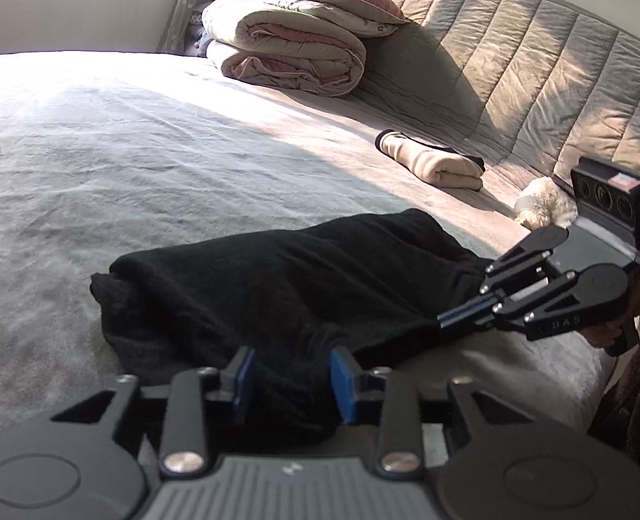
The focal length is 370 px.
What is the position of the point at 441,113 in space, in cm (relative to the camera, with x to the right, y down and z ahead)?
(39.5, -46.9, 108.1)

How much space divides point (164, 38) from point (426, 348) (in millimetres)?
2584

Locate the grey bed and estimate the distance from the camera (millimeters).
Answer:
(49, 156), 318 millimeters

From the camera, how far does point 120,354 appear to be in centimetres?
15.4

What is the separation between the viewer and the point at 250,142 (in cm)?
53.9

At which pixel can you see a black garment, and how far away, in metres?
(287,285), 0.230 metres

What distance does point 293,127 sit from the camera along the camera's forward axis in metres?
0.690

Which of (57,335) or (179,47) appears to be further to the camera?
(179,47)

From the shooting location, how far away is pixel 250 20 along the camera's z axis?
0.949m

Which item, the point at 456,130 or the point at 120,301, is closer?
the point at 120,301

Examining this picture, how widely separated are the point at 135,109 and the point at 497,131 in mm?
932

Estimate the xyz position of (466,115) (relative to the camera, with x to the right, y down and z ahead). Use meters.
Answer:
(0.456, -0.442, 1.017)

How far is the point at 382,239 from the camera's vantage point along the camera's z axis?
1.067 feet

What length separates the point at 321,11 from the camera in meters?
1.045

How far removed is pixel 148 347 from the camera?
162mm

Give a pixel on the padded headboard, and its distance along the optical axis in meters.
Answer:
(545,77), 0.831 meters

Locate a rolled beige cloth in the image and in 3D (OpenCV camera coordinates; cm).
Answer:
(436, 161), at (21.4, -18.0, 63.9)

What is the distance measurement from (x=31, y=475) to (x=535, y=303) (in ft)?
0.869

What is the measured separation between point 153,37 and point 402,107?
1876 millimetres

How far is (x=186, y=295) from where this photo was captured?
0.619ft

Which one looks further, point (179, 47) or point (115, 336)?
point (179, 47)
